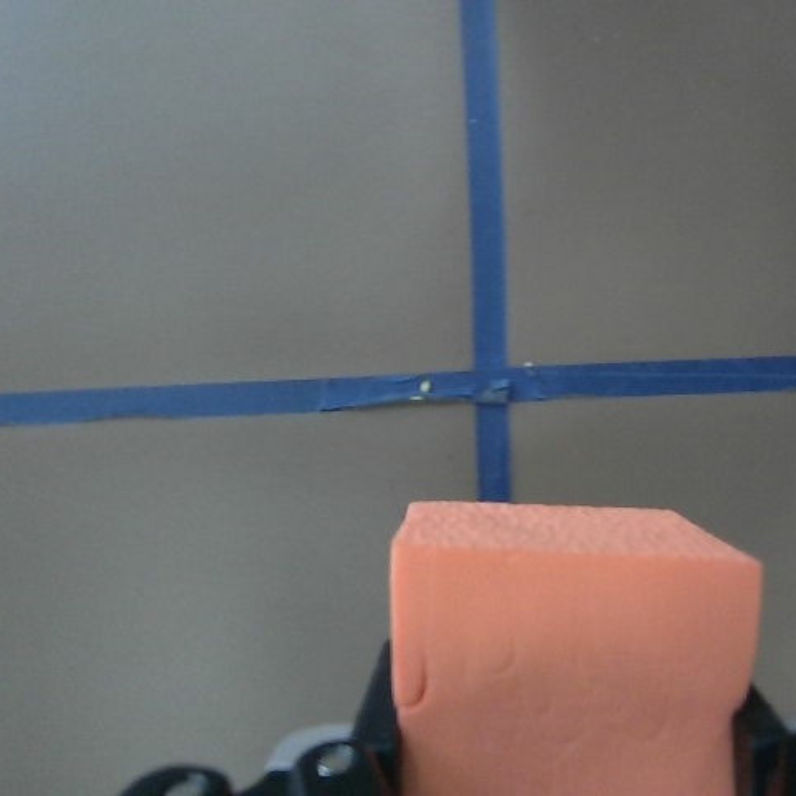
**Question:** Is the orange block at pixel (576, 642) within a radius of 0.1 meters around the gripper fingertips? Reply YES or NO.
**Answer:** YES

